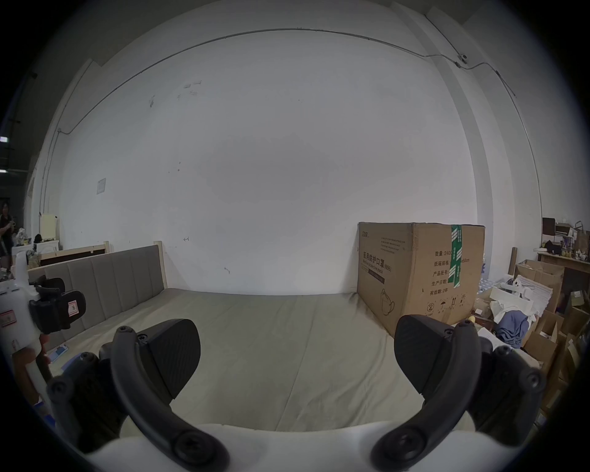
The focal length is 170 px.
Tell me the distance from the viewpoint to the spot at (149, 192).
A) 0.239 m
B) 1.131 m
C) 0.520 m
B
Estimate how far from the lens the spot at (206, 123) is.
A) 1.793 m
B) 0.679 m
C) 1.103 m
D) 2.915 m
C
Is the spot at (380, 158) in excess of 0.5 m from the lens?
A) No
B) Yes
B
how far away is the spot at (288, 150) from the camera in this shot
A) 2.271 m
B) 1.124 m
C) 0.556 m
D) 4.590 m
B
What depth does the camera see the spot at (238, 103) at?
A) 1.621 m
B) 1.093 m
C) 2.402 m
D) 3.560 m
B
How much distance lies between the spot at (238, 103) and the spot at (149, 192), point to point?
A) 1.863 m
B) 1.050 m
B
